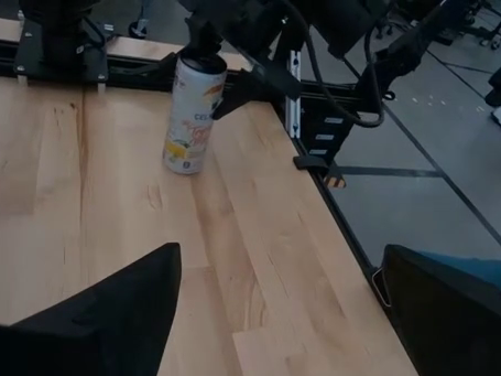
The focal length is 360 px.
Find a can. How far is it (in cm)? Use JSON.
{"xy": [202, 70], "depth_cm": 40.3}
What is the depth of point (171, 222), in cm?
43.3
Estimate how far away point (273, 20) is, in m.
0.376
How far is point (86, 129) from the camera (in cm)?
50.0
